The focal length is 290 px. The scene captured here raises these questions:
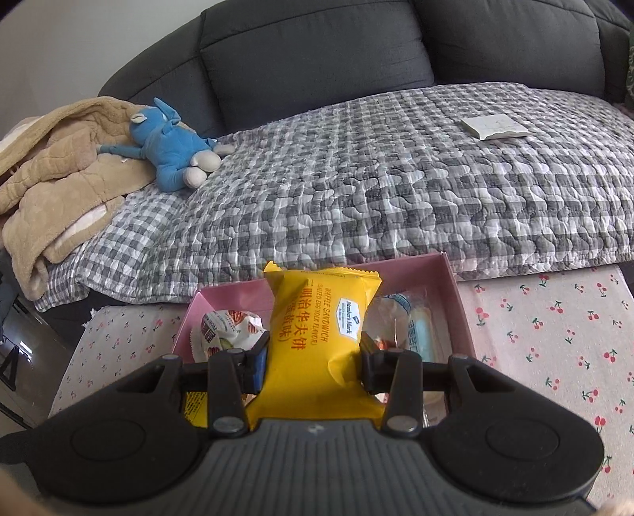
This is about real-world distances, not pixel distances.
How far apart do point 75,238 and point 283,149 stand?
0.514 meters

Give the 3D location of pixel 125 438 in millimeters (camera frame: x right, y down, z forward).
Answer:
(-39, 35, 44)

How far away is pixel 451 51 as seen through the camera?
1.677 feet

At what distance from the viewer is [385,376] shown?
97 mm

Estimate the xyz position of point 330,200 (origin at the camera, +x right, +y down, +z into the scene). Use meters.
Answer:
(0.017, -0.076, 0.316)

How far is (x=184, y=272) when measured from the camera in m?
0.356

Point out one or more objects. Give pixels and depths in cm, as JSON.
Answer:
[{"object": "yellow waffle sandwich packet", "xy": [321, 337], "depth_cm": 11.6}, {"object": "sofa", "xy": [317, 48], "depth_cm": 56.1}]

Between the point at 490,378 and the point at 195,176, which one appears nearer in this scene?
the point at 490,378

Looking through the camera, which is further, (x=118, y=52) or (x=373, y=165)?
(x=118, y=52)

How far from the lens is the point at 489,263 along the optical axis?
0.794 feet

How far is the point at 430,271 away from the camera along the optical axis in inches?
9.73

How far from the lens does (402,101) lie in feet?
1.668

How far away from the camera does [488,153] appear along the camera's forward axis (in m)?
0.270

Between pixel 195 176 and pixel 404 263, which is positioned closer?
pixel 404 263

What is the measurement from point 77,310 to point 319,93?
0.778 metres

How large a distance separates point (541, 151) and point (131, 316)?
0.603 m

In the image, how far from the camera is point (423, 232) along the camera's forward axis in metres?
0.263

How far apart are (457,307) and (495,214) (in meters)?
0.111
